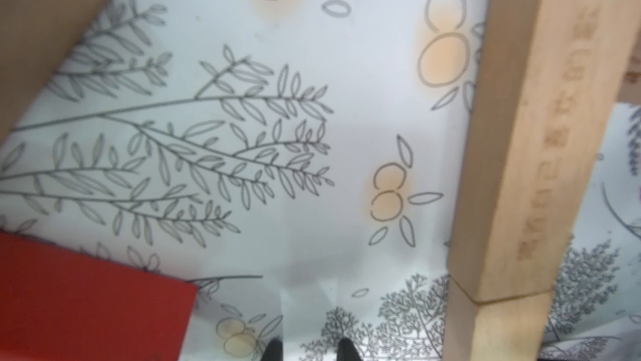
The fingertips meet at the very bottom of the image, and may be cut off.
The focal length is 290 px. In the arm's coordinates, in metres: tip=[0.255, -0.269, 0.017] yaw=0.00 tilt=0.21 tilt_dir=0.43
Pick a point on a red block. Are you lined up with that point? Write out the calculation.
Red block: pixel (36, 336)
Going straight down, the gripper lands at: (305, 349)
Offset right in the image ~ -0.055 m
Offset up in the image ~ 0.040 m
Image right, in the arm's axes = (cos(yaw), sin(yaw)) = (cos(0.00), sin(0.00)) = (1.000, 0.000)
Image up, in the arm's axes = (-sin(yaw), cos(yaw)) = (0.000, 1.000)
Move = offset right * image right + offset up * image up = -0.055 * (1.000, 0.000) + 0.040 * (0.000, 1.000) = (-0.055, 0.040) m
Target = tip + move = (0.255, -0.269) + (-0.055, 0.040) = (0.200, -0.229) m
Distance to move = sqrt((-0.055)**2 + 0.040**2) = 0.068 m
Lined up (within 0.02 m)? 0.068 >= 0.02, so no
